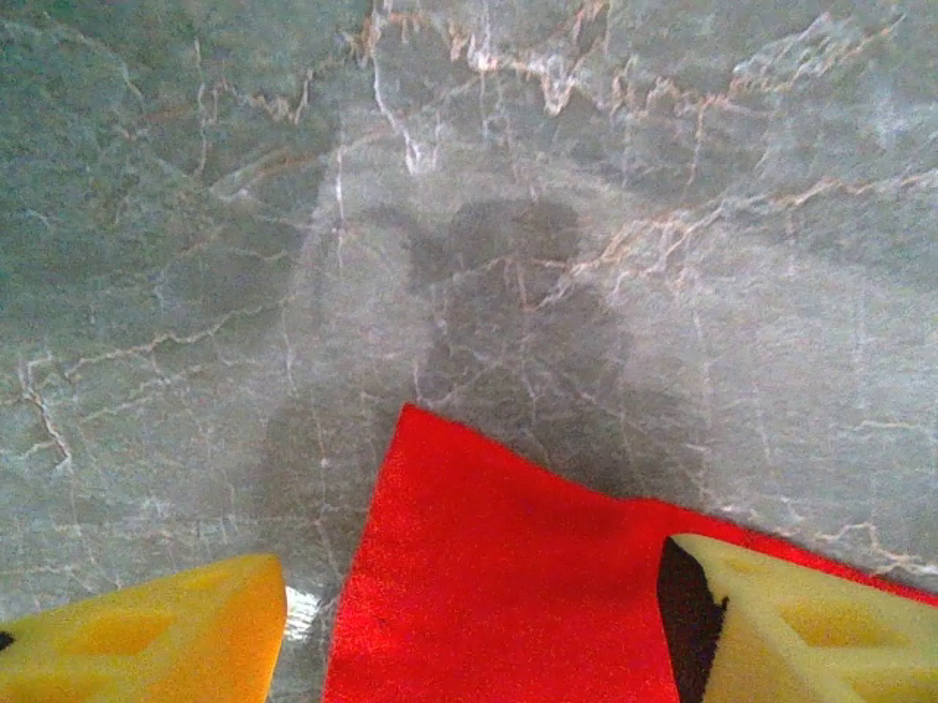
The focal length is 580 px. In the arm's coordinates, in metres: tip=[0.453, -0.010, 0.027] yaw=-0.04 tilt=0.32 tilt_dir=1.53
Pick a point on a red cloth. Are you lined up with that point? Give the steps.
Red cloth: pixel (500, 585)
Going straight down, the gripper lands at: (469, 532)
Error right in the picture ≈ 0.005 m
Error up in the picture ≈ -0.011 m
Picture right, in the arm's axes = (cos(yaw), sin(yaw)) = (cos(-0.04), sin(-0.04)) = (0.999, -0.040)
Picture up, in the arm's axes = (-sin(yaw), cos(yaw)) = (0.040, 0.999)
Move = error right · picture right + error up · picture up = 0.005 · (0.999, -0.040) + (-0.011) · (0.040, 0.999) = (0.005, -0.011) m
Goal = tip + move = (0.453, -0.010) + (0.005, -0.011) = (0.458, -0.021) m
Length of the move = √(0.005² + (-0.011)²) = 0.012 m
Lined up (within 0.02 m)? 0.012 < 0.02, so yes
